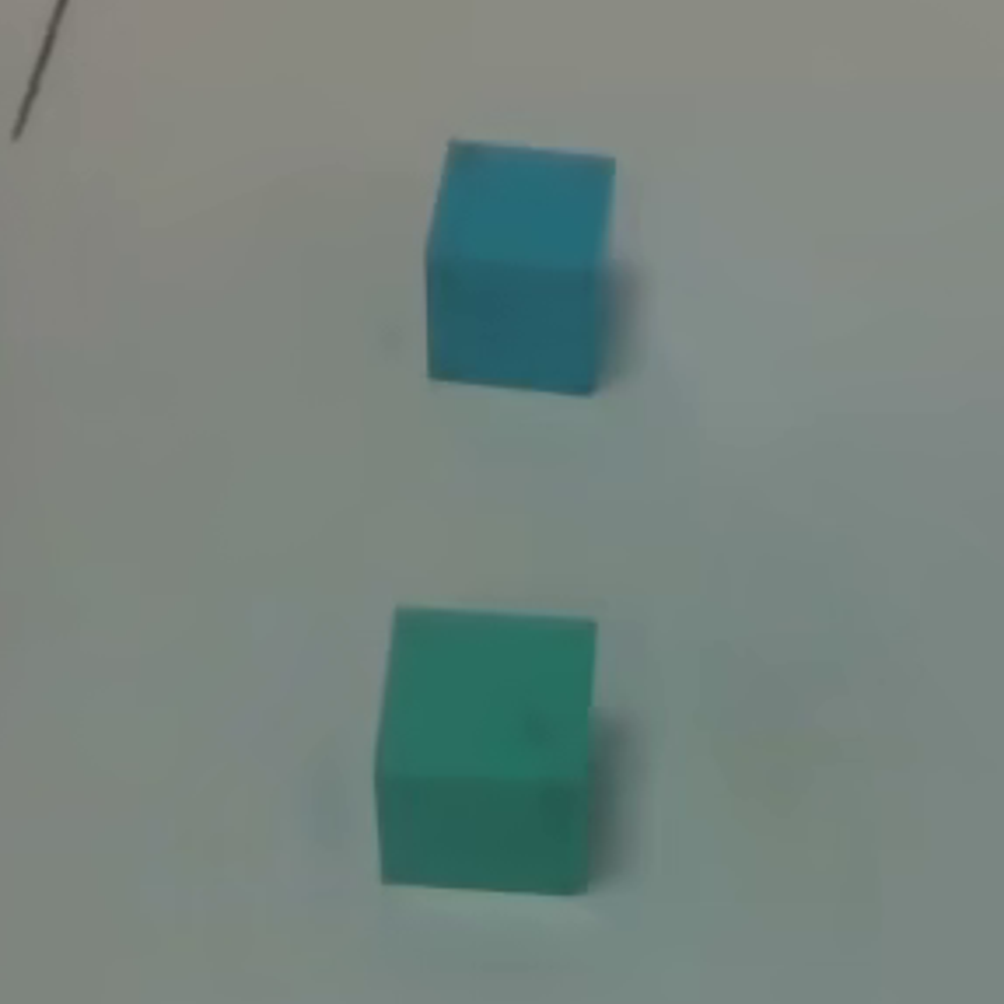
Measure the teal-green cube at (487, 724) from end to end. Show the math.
Real span ≈ 5.4 cm
Opposite edges: (478, 886), (494, 614)
Apparent span = √((494 - 478)² + (886 - 614)²) = 272 px
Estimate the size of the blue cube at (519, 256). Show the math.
Real span ≈ 5.5 cm
Opposite edges: (509, 385), (528, 148)
Apparent span = √((528 - 509)² + (385 - 148)²) = 238 px
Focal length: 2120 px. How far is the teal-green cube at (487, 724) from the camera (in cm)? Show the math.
Depth = focal length · real span / apparent span = 2120 · 5.4 / 272 = 42.1 cm
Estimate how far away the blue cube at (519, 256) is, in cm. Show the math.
Depth = focal length · real span / apparent span = 2120 · 5.5 / 238 = 49.0 cm
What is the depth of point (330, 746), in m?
0.441
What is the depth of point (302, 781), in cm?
43.5
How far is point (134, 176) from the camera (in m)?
0.550
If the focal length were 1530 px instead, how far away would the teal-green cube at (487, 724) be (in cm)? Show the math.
Depth = focal length · real span / apparent span = 1530 · 5.4 / 272 = 30.4 cm
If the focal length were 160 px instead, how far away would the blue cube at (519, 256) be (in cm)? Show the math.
Depth = focal length · real span / apparent span = 160 · 5.5 / 238 = 3.7 cm
